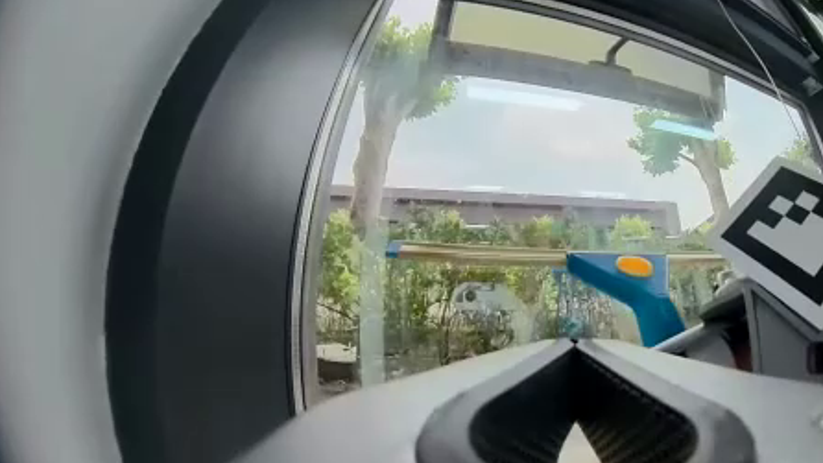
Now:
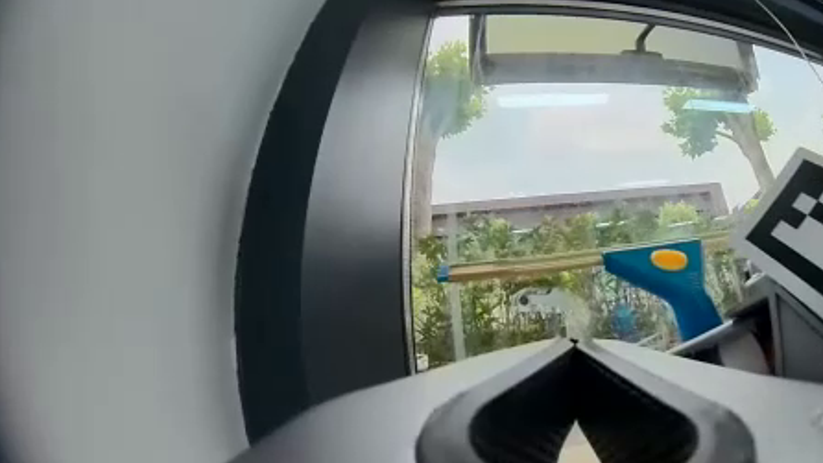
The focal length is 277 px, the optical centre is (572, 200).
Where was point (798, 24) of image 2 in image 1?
[774, 62]
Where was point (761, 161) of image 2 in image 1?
[718, 187]
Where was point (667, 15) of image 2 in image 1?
[645, 32]
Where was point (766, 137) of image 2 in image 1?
[727, 165]
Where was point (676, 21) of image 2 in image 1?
[653, 39]
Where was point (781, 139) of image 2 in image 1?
[740, 170]
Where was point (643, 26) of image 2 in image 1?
[616, 39]
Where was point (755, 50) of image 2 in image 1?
[726, 82]
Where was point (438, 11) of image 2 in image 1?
out of view
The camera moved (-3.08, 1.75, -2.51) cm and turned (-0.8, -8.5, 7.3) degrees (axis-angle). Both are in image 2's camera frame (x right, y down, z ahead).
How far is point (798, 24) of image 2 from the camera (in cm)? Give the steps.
In image 1: (774, 62)
Lens distortion: too large to triangulate
Depth: about 40.8 cm
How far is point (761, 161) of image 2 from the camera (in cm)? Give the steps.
In image 1: (718, 187)
Lens distortion: too large to triangulate
Depth: about 39.3 cm
